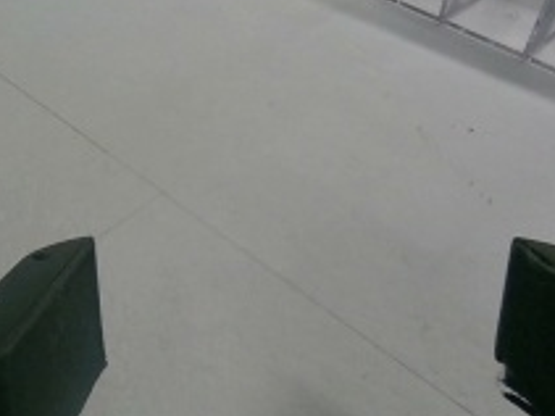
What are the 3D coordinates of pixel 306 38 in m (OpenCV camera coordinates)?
(0.012, -0.074, 0.258)

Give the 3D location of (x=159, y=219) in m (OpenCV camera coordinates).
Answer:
(-0.038, 0.004, 0.182)

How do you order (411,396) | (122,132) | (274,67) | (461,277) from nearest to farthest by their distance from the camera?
(411,396) < (461,277) < (122,132) < (274,67)

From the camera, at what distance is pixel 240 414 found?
139mm

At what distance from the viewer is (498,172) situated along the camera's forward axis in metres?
0.204

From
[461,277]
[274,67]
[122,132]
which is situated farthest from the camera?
[274,67]

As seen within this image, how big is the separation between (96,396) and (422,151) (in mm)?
137

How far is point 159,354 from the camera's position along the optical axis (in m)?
0.149

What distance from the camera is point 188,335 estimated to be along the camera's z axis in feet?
0.504

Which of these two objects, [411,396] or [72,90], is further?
[72,90]

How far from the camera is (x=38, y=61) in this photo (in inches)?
9.39

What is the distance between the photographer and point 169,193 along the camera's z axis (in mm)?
190

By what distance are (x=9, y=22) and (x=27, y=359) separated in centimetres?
23.6

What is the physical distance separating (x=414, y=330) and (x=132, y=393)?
78mm

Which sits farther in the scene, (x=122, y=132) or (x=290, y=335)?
(x=122, y=132)

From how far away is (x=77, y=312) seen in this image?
0.084 meters

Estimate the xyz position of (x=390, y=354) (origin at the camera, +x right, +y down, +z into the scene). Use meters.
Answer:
(0.030, 0.039, 0.153)

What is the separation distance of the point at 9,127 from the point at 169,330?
0.359ft

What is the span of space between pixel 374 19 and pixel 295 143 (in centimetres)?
9.5

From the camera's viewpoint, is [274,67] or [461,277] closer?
[461,277]

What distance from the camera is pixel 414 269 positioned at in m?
0.173

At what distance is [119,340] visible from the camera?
5.96 inches

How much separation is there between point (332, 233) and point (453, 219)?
40 millimetres
